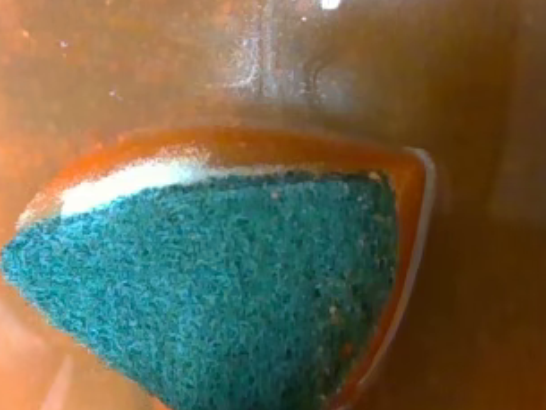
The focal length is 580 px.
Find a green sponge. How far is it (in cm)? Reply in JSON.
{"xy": [213, 280], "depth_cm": 7.5}
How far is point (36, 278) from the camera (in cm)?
8.2
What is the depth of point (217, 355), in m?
0.075
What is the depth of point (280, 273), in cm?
7.5
